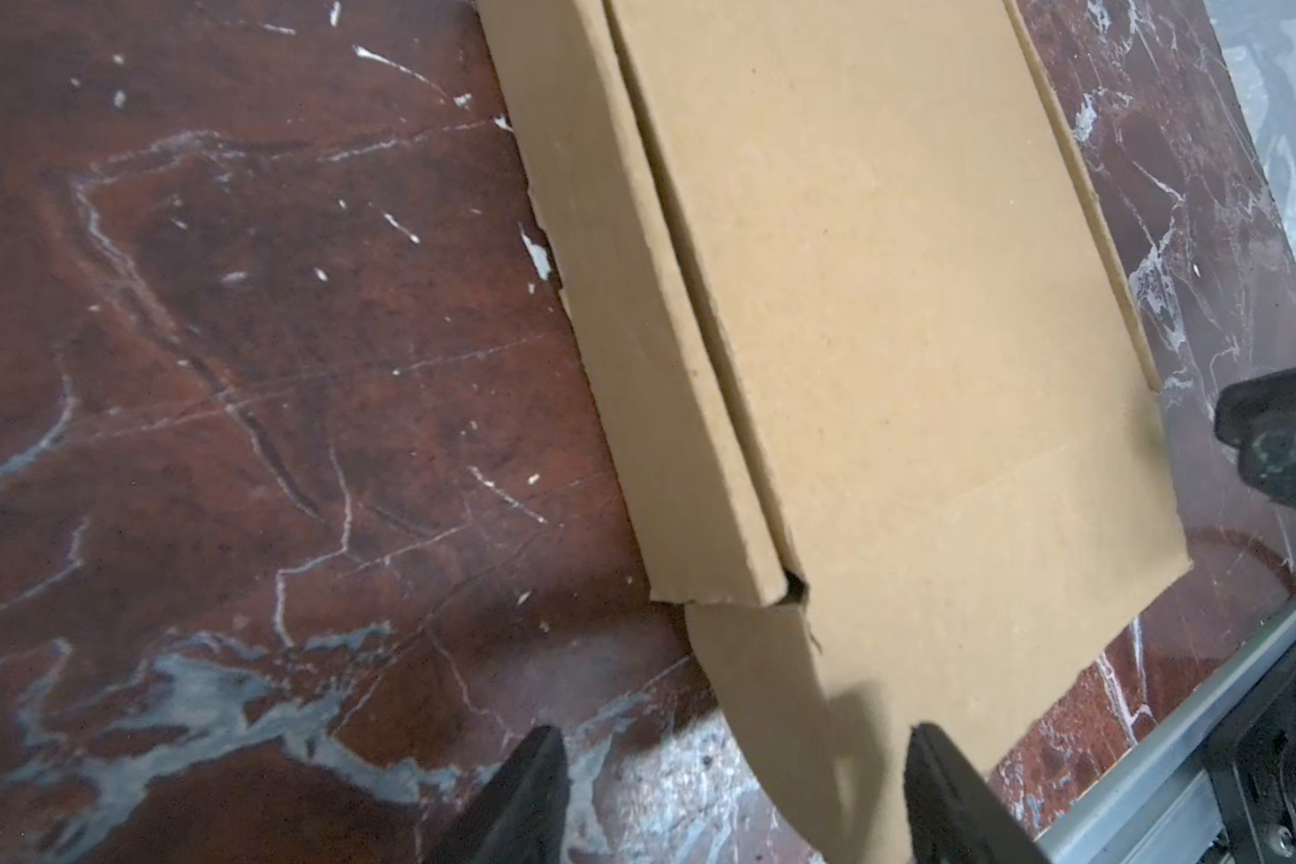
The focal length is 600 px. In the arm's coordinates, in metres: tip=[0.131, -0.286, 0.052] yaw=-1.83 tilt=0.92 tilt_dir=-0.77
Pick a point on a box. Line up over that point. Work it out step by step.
Box: at (774, 720)
Where the gripper would land: (632, 719)
Gap right in the image ≈ 0.014 m
Gap up in the image ≈ 0.003 m
Image right, in the arm's axes = (cos(yaw), sin(yaw)) = (cos(-1.83), sin(-1.83)) = (-0.256, -0.967)
Image up, in the arm's axes = (-sin(yaw), cos(yaw)) = (0.967, -0.256)
Move = gap right × image right + gap up × image up = 0.014 × (-0.256, -0.967) + 0.003 × (0.967, -0.256) = (-0.001, -0.014) m
New position = tip + move = (0.131, -0.286) + (-0.001, -0.014) = (0.130, -0.300) m
Length of the move = √((-0.001)² + (-0.014)²) = 0.014 m
Already lined up (within 0.02 m)? 0.014 < 0.02, so yes
